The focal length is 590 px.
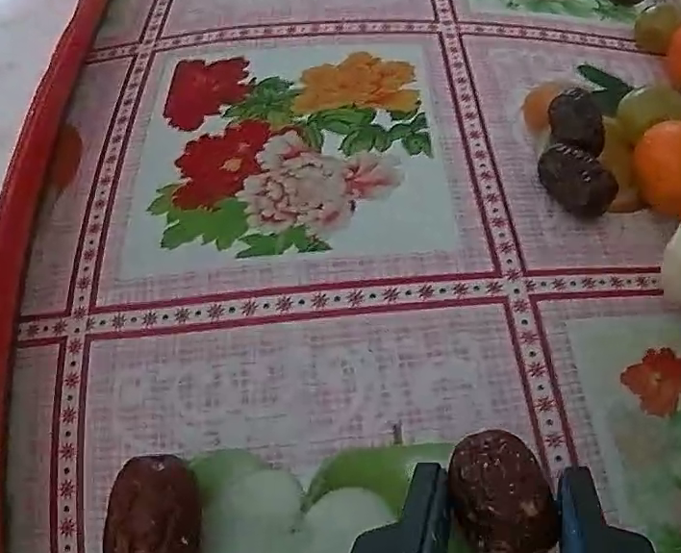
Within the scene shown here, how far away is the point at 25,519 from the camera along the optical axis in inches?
4.90

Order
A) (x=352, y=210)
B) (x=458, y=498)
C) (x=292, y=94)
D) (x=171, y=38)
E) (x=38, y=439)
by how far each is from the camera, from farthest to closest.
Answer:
1. (x=171, y=38)
2. (x=292, y=94)
3. (x=352, y=210)
4. (x=38, y=439)
5. (x=458, y=498)

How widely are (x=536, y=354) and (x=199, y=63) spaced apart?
6.27 inches

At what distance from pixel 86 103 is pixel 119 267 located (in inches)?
3.18

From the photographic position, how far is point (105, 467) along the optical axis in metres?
0.132

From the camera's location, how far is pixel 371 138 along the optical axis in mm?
188

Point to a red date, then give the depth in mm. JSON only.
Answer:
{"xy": [501, 496], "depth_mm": 106}

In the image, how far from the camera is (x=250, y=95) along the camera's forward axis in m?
0.200

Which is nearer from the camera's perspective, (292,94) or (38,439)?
(38,439)

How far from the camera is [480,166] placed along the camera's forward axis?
0.182 metres

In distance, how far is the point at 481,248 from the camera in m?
0.164

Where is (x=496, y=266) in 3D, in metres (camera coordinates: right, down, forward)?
(0.043, -0.003, 0.160)

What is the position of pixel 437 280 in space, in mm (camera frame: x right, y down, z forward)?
(26, 1, 158)

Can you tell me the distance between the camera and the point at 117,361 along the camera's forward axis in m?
0.147

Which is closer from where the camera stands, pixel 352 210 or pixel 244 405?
pixel 244 405

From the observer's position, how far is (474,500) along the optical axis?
0.355 ft

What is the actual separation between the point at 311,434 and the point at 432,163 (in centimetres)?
9.2

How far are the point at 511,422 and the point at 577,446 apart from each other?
0.018 m
